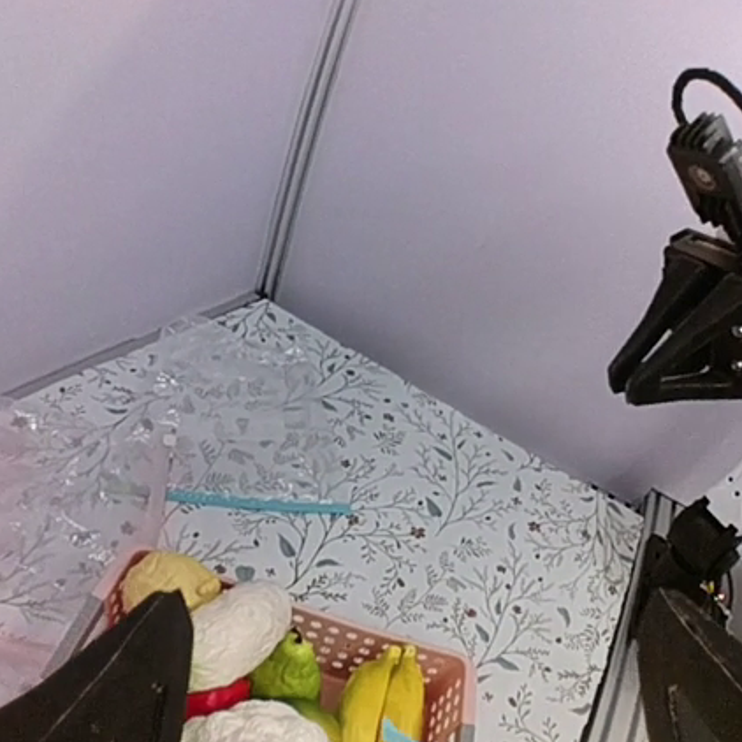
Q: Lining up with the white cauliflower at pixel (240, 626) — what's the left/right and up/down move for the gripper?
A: left by 11.1 cm, then down by 23.3 cm
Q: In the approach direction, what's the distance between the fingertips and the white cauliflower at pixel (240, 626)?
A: ~16.0 cm
